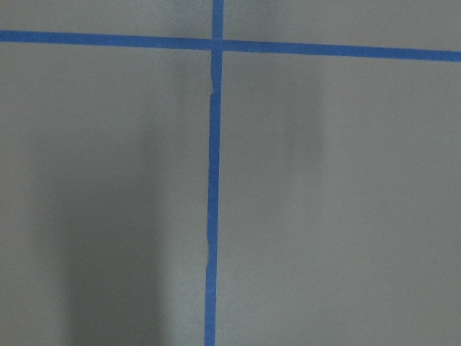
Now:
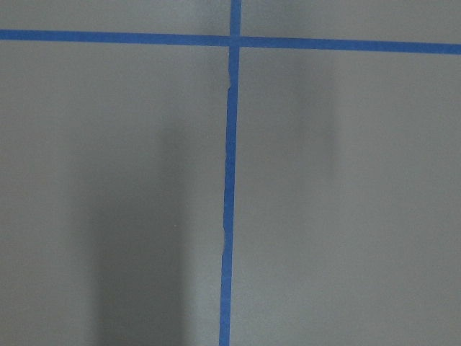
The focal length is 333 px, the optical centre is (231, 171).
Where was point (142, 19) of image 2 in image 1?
[118, 19]
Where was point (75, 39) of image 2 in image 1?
[44, 40]
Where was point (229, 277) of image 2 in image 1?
[213, 290]
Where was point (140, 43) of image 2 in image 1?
[116, 46]
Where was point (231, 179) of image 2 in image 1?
[215, 190]
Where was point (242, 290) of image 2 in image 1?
[227, 303]
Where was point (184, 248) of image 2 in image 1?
[166, 262]
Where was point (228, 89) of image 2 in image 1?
[211, 95]
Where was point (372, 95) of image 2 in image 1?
[358, 102]
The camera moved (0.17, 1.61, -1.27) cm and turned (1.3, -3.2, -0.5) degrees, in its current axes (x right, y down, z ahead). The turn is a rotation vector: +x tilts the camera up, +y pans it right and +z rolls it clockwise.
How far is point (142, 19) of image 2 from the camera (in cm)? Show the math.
Same point in image 1: (118, 19)
Lens distortion: small
Corrected for the turn = (118, 19) rotated by (-1.3, 3.2, 0.5) degrees = (141, 30)
Shift in y = 30 − 19 = 11 px
Pixels from centre = 30 − 171 = -141 px
Depth = (focal length × move down − pixels from centre × move ahead) / shift = (333 × 1.61 − (-141) × (-1.27)) / 11 = (536.13 − 179.07) / 11 = 357.06 / 11 = 32.5 cm
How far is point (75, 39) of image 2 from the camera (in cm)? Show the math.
Same point in image 1: (44, 40)
Lens distortion: small
Corrected for the turn = (44, 40) rotated by (-1.3, 3.2, 0.5) degrees = (70, 51)
Shift in y = 51 − 39 = 12 px
Pixels from centre = 51 − 171 = -120 px
Depth = (focal length × move down − pixels from centre × move ahead) / shift = (333 × 1.61 − (-120) × (-1.27)) / 12 = (536.13 − 152.4) / 12 = 383.73 / 12 = 32.0 cm
